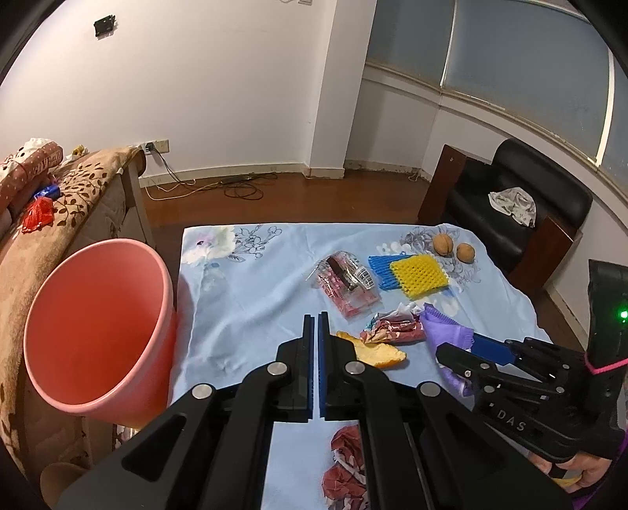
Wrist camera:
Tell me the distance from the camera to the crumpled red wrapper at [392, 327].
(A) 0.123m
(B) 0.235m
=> (B) 0.235m
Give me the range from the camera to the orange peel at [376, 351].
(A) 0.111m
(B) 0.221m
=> (B) 0.221m
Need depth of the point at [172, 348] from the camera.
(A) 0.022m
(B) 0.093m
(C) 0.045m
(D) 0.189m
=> (D) 0.189m
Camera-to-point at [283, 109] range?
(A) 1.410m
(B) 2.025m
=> (A) 1.410m
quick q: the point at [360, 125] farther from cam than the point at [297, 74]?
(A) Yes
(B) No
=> (A) Yes
